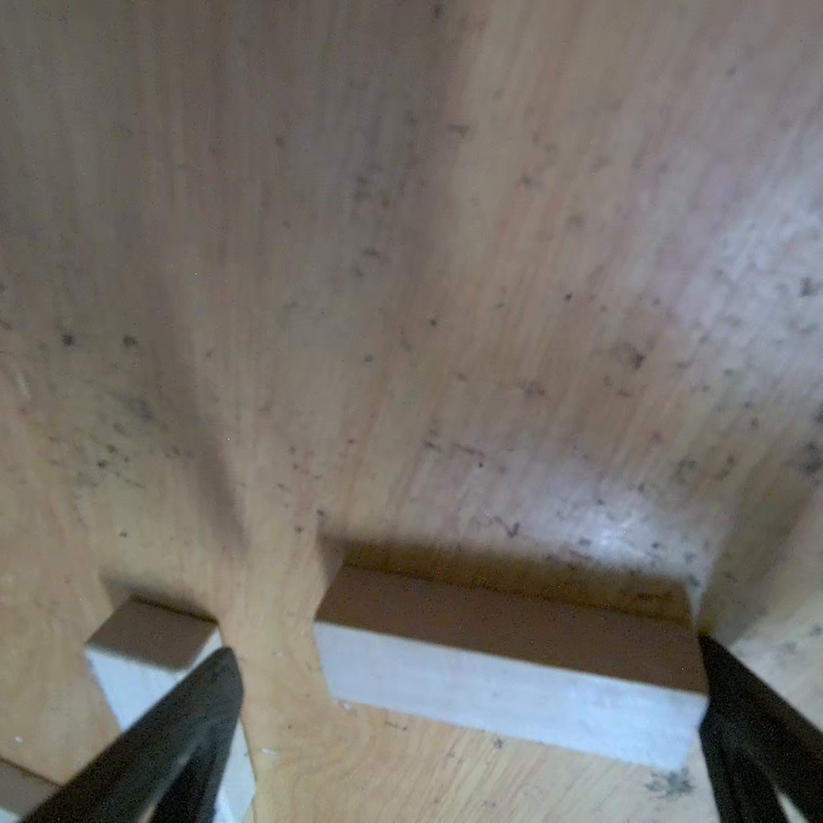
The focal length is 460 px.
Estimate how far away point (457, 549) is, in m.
0.091
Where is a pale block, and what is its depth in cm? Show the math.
Location: (577, 678)
Edge pixels: (315, 621), (706, 704)
Span in the image = sqrt((706 - 315)^2 + (704 - 621)^2) = 400 px
Real span ≈ 7.1 cm
Depth = focal length * real span / span in the image = 460 * 7.1 / 400 = 8.2 cm
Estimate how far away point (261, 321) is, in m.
0.078
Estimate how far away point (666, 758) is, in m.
0.086
